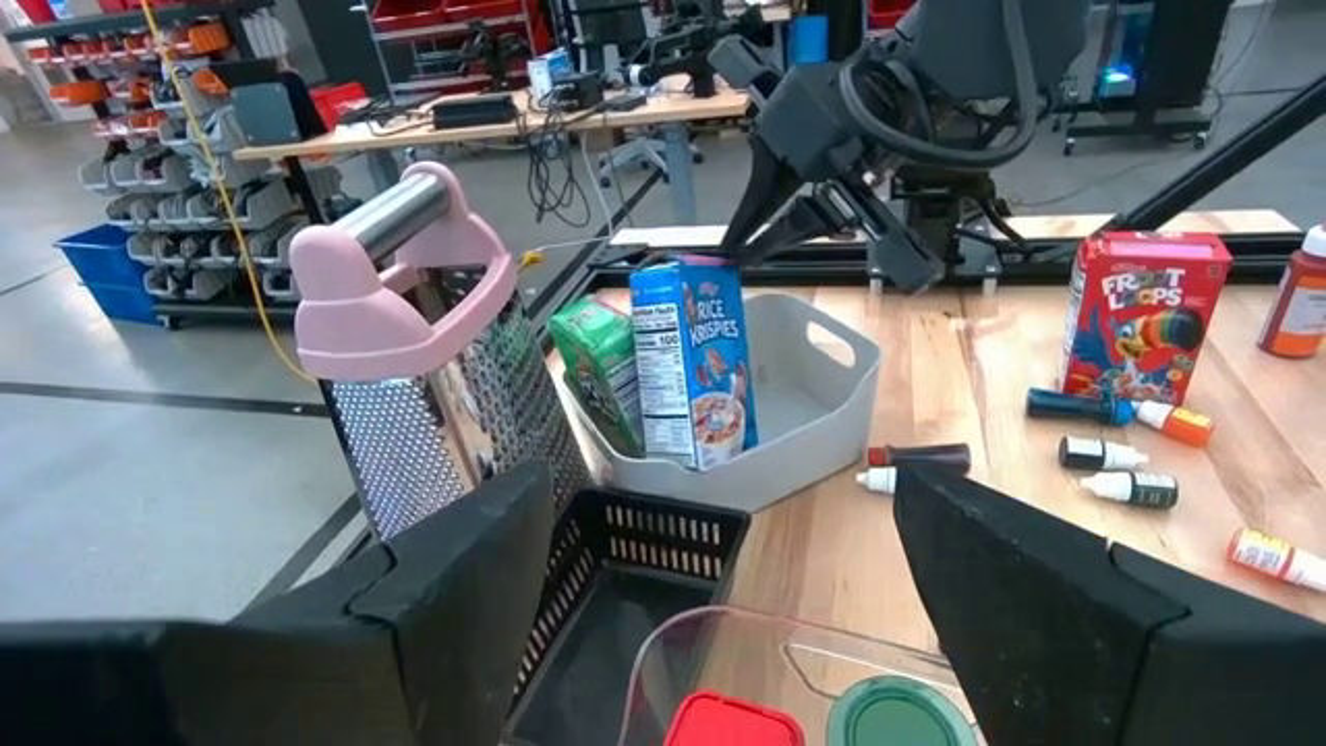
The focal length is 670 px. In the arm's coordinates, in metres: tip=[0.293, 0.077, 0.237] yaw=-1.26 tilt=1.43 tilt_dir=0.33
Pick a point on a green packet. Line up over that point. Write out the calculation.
Green packet: at (601, 374)
Going straight down, the gripper lands: below the image
Error right in the image: about -0.071 m
Error up in the image: about 0.295 m
Image right, in the arm's axes = (cos(yaw), sin(yaw)) = (cos(-1.26), sin(-1.26)) = (0.306, -0.952)
Image up, in the arm's axes = (-sin(yaw), cos(yaw)) = (0.952, 0.306)
Move = error right * image right + error up * image up = -0.071 * (0.306, -0.952) + 0.295 * (0.952, 0.306) = (0.259, 0.158) m
Target = tip + move = (0.293, 0.077) + (0.259, 0.158) = (0.552, 0.235) m
Length of the move = sqrt(0.259^2 + 0.158^2) = 0.303 m
Already lined up (within 0.02 m)? 0.303 >= 0.02, so no
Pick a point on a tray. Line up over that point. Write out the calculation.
Tray: at (831, 384)
Going straight down, the gripper lands: below the image
Error right in the image: about 0.090 m
Error up in the image: about 0.371 m
Image right, in the arm's axes = (cos(yaw), sin(yaw)) = (cos(-1.26), sin(-1.26)) = (0.306, -0.952)
Image up, in the arm's axes = (-sin(yaw), cos(yaw)) = (0.952, 0.306)
Move = error right * image right + error up * image up = 0.090 * (0.306, -0.952) + 0.371 * (0.952, 0.306) = (0.381, 0.028) m
Target = tip + move = (0.293, 0.077) + (0.381, 0.028) = (0.674, 0.105) m
Length of the move = sqrt(0.381^2 + 0.028^2) = 0.382 m
Already lined up (within 0.02 m)? 0.382 >= 0.02, so no
